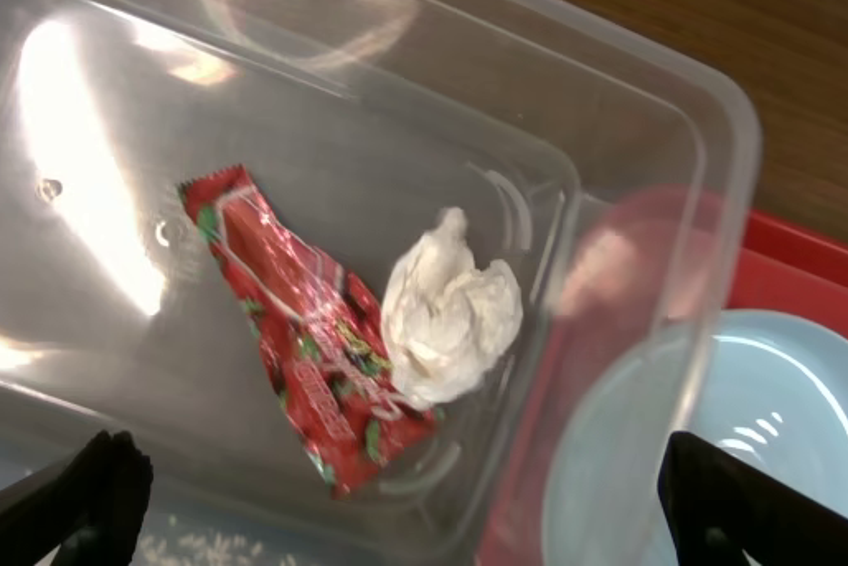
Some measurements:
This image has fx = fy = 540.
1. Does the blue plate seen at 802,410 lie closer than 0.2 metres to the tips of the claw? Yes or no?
no
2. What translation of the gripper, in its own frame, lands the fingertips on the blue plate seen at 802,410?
right 0.183 metres, then down 0.093 metres, then forward 0.121 metres
